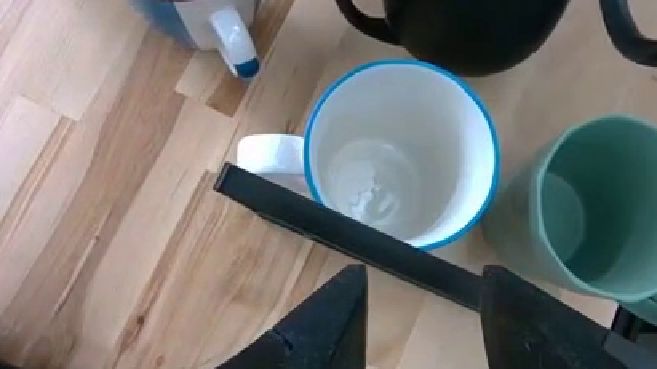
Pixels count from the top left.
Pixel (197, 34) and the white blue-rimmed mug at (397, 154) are fourteen centimetres apart.
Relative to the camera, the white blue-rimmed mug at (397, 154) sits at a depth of thirty-two centimetres.
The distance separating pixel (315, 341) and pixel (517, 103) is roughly thirty-five centimetres.
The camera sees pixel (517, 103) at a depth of thirty-eight centimetres.
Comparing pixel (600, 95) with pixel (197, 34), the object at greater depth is pixel (600, 95).
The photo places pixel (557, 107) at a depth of thirty-eight centimetres.
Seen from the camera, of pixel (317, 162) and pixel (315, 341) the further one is pixel (317, 162).
